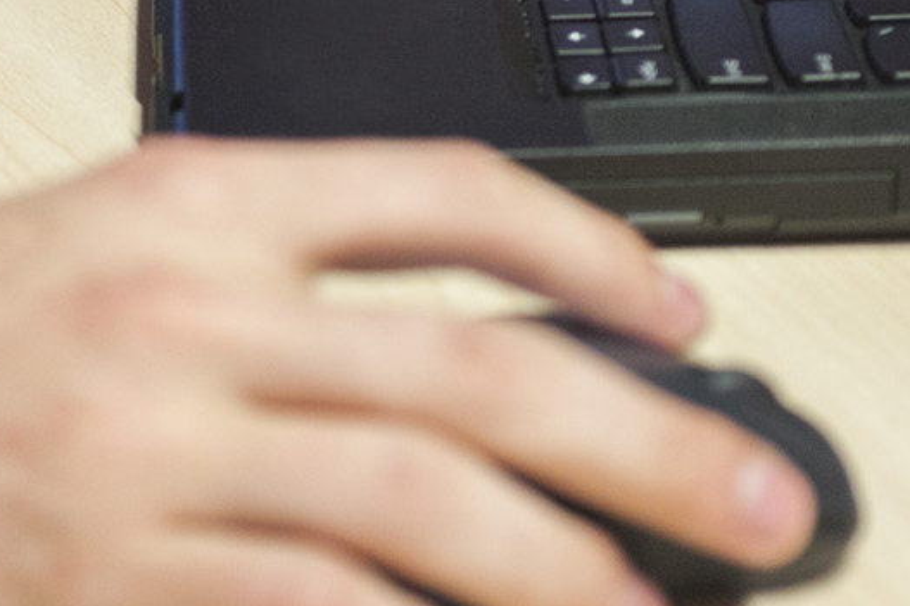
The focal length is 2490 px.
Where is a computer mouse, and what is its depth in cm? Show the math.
Position in the image: (670, 553)
Opposite edges: (437, 599), (821, 434)
Apparent size = √((821 - 437)² + (599 - 434)²) = 418 px
True size ≈ 6.6 cm
Distance = focal length · true size / apparent size = 2490 · 6.6 / 418 = 39.3 cm
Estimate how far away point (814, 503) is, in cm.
38.8
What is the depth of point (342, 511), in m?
0.372
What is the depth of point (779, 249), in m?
0.459
